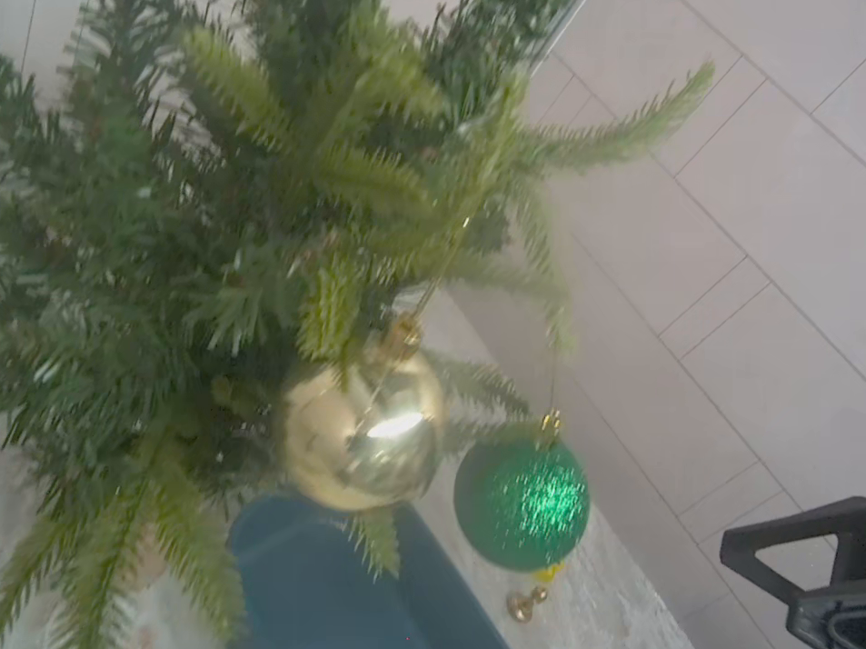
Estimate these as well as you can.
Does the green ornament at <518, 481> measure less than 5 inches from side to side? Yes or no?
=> yes
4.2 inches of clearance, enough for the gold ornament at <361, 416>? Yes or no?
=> yes
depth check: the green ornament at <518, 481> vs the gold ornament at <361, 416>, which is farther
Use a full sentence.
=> Checking the green ornament at <518, 481> against the gold ornament at <361, 416>, the farther from the camera turns out to be the green ornament.
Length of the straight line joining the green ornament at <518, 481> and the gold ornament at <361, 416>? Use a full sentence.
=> distance from the green ornament at <518, 481> to the gold ornament at <361, 416> is roughly 3.4 inches
